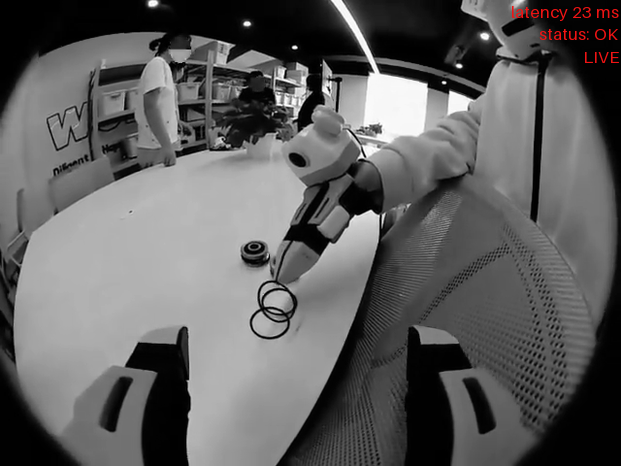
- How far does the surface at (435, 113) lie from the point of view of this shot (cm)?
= 377.6
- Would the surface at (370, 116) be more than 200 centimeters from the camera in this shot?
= Yes
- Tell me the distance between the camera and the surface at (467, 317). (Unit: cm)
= 11.6
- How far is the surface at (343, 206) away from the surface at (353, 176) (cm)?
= 4.3
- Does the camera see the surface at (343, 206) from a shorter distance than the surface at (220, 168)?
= Yes
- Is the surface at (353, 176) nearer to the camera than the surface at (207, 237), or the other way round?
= surface at (353, 176)
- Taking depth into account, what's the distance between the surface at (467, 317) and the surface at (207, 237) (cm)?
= 38.5
